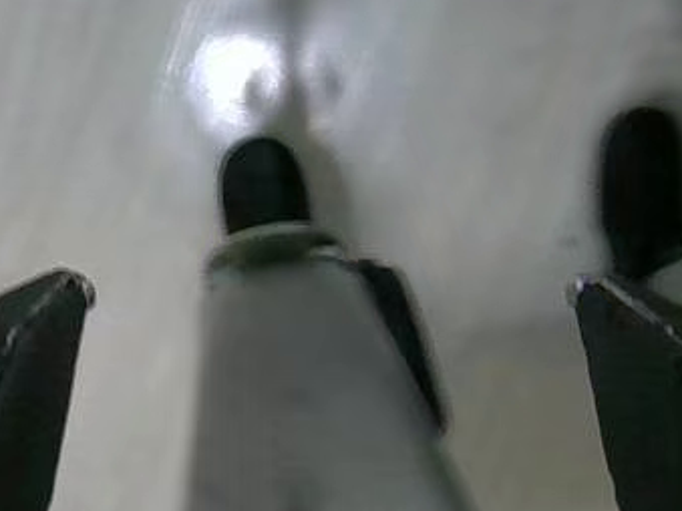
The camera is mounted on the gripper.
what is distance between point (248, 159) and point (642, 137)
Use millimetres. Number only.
302
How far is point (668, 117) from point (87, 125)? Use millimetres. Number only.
451
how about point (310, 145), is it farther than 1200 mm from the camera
nope
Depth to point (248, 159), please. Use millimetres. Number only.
618
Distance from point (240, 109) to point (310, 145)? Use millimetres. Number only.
61
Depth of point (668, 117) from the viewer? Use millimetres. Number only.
651
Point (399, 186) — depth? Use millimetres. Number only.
641
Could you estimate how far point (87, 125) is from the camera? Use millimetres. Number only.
610
